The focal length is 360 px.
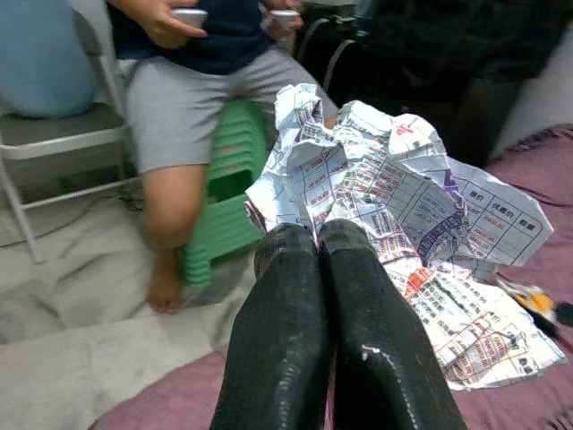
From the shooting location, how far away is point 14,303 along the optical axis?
1.035 m

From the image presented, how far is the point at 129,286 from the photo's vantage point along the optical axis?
1.114m

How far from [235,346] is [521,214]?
116mm

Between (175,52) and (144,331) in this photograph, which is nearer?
(175,52)

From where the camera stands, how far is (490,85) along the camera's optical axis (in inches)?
37.32

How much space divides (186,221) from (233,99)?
1.132 feet

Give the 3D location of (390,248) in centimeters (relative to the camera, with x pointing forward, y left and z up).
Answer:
(12.4, -3.6, -1.2)

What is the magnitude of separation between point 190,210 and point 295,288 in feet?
2.389

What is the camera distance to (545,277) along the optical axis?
0.638 m

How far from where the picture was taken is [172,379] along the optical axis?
0.469 metres

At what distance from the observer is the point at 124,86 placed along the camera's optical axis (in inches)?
32.64

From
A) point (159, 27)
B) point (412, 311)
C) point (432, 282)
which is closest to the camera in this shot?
point (412, 311)

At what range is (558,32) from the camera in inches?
34.42

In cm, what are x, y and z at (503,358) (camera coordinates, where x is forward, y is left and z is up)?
(10.3, -6.1, -4.1)

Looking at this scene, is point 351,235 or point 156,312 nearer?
point 351,235

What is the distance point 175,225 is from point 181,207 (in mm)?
40

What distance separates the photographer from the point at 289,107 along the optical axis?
11.9cm

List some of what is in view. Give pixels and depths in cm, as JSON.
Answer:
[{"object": "crumpled paper", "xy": [376, 196], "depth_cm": 12.8}]
